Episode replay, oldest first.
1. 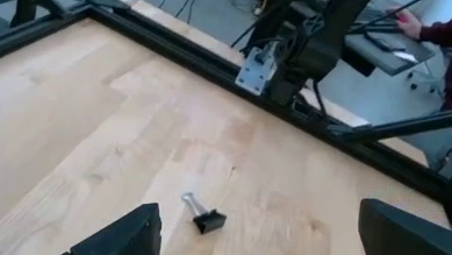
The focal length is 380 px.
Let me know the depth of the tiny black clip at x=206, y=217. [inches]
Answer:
About 16.2 in.
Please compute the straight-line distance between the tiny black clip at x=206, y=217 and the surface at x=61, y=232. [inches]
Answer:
About 5.9 in.
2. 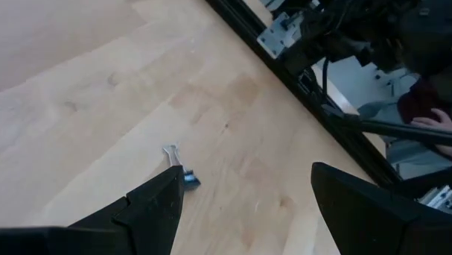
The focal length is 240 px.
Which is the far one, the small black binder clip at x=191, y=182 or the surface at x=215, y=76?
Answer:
The surface at x=215, y=76.
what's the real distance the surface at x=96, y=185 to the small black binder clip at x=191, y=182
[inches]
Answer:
About 3.5 in.
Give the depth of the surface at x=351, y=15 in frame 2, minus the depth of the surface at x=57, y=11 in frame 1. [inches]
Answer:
-9.3 in.
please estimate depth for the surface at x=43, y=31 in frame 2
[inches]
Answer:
About 9.5 in.
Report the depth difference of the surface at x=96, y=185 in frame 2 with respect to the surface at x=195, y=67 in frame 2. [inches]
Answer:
About -5.3 in.
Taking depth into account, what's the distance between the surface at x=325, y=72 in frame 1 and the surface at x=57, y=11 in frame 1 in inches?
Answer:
About 17.1 in.
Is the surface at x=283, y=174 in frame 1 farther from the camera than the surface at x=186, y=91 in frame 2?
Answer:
Yes.
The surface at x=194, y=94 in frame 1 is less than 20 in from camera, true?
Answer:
No.
